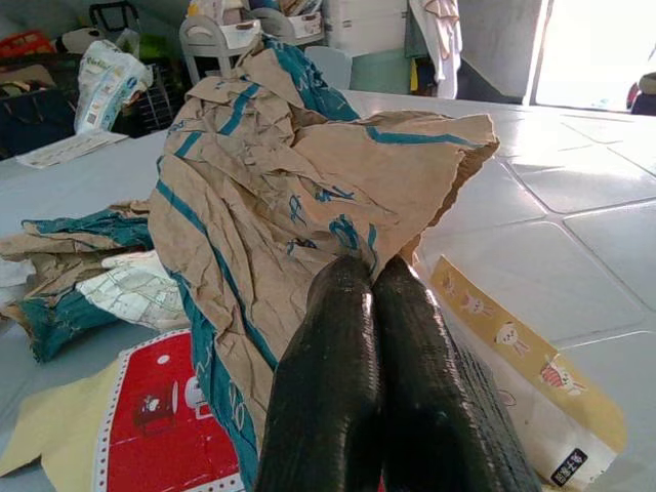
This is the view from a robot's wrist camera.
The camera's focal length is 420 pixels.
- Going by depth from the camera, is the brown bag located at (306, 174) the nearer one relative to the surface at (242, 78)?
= yes
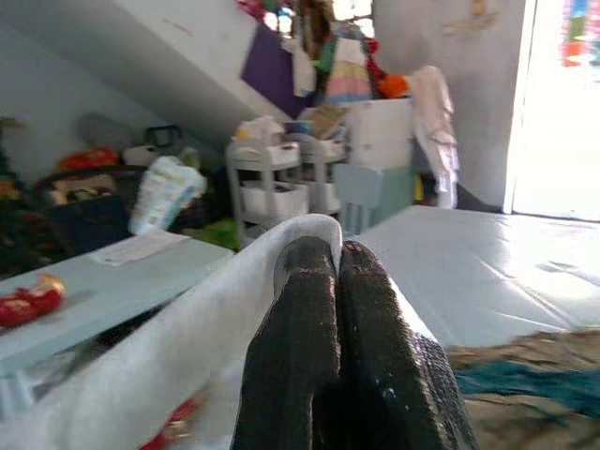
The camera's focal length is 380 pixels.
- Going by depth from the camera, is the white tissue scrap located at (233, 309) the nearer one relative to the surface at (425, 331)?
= no
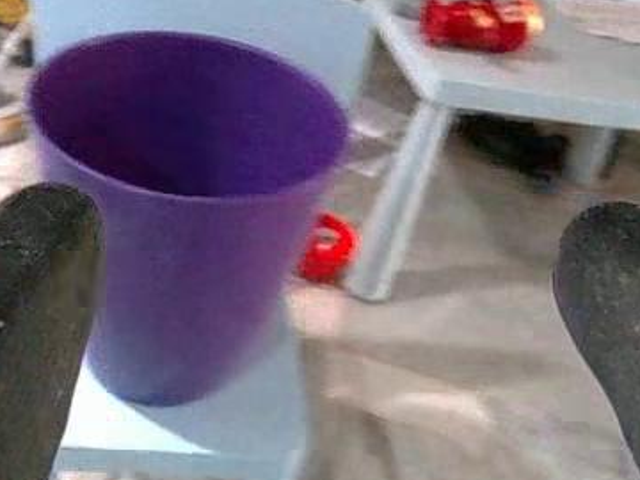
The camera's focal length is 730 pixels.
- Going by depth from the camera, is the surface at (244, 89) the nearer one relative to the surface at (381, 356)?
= yes
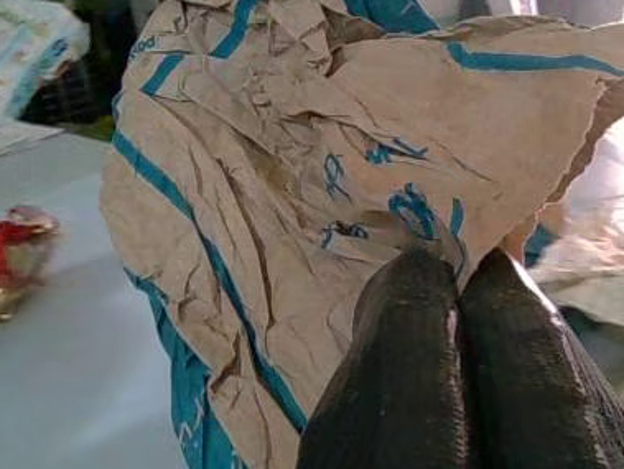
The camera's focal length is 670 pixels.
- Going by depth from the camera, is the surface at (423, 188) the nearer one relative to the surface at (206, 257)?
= yes
